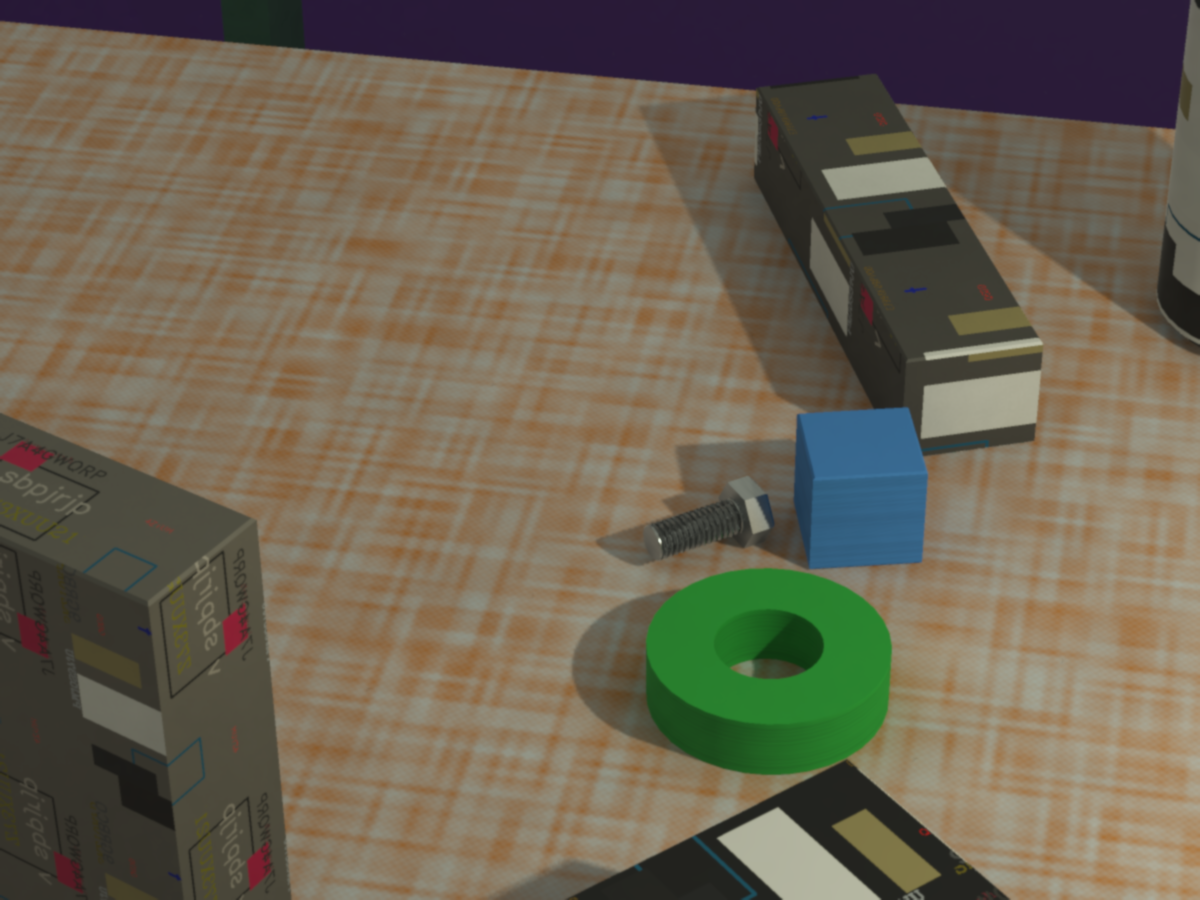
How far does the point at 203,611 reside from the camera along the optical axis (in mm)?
690

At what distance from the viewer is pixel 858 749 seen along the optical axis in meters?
0.87

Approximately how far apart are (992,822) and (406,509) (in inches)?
8.88

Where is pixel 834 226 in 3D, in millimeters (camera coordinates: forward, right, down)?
(1030, 79, -76)

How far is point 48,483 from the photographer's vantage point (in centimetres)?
70.8

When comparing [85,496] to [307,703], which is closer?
[85,496]

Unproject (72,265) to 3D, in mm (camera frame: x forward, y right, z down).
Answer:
(1087, -189, -66)

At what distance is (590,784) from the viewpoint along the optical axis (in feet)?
2.83

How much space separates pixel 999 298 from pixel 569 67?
1691 millimetres

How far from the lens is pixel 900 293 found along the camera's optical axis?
995 millimetres

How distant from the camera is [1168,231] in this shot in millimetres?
1030

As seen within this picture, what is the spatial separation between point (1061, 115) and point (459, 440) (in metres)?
1.66

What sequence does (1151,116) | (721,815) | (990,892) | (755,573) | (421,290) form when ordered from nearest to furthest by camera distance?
(990,892), (721,815), (755,573), (421,290), (1151,116)

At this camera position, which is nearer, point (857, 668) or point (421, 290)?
point (857, 668)

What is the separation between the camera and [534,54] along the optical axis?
2.67 meters

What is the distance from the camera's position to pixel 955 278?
1.00m

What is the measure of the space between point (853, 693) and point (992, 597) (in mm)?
85
